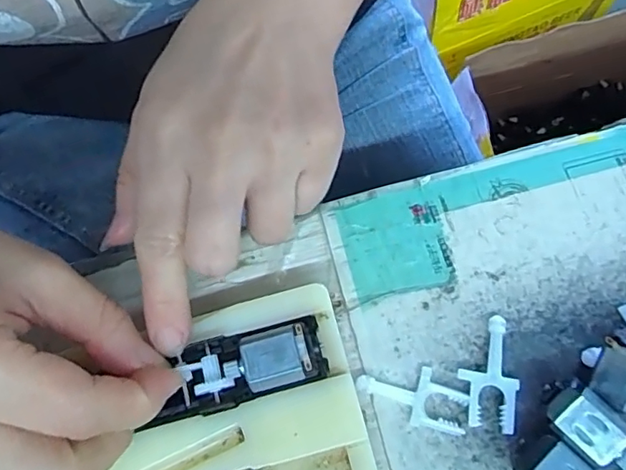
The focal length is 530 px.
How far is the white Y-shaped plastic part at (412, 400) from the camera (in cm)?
20.0
